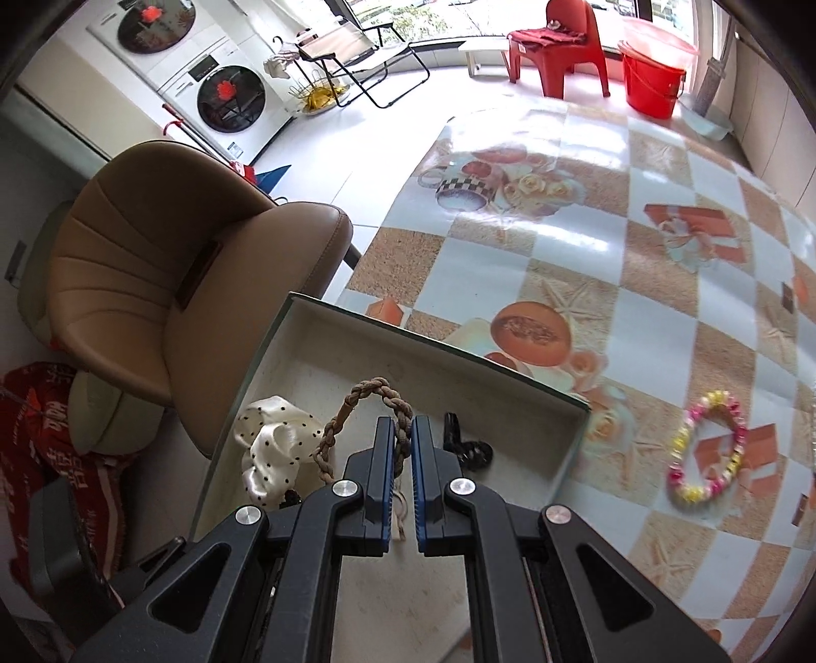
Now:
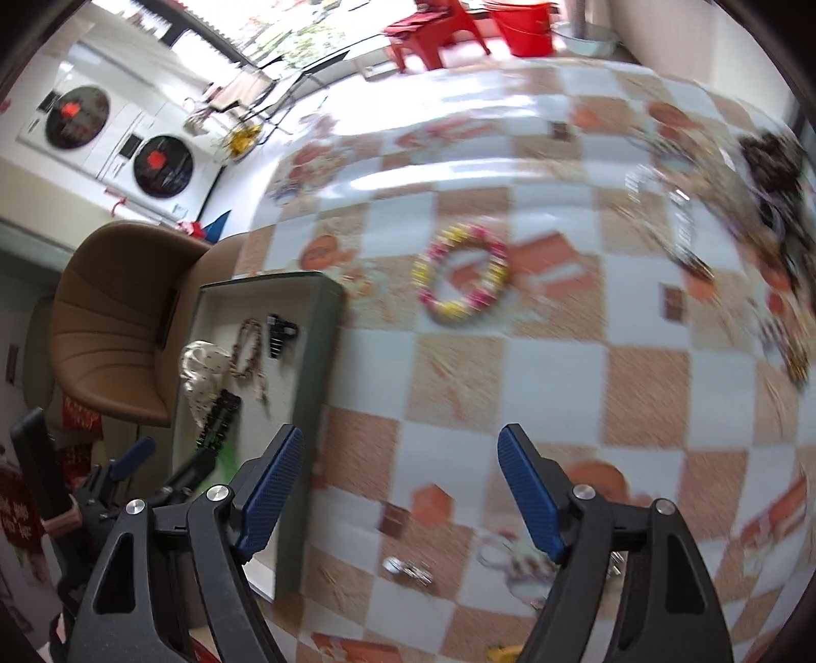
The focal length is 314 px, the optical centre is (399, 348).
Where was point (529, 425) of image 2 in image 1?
[693, 606]
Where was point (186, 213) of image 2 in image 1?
[241, 154]
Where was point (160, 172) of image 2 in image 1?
[226, 104]
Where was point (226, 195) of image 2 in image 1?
[289, 147]
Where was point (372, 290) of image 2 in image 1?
[613, 434]
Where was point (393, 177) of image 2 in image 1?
[647, 264]
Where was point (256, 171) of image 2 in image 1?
[327, 133]
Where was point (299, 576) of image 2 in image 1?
out of view
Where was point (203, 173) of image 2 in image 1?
[270, 118]
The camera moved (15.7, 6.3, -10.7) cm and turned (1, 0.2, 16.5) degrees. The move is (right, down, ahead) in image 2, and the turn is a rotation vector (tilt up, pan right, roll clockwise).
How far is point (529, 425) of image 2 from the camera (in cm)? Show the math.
In image 1: (693, 606)
Lens distortion: too large to triangulate
Depth ~ 17.9 cm
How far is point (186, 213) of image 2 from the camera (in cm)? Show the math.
In image 1: (241, 154)
Lens distortion: too large to triangulate
Depth ~ 166.5 cm
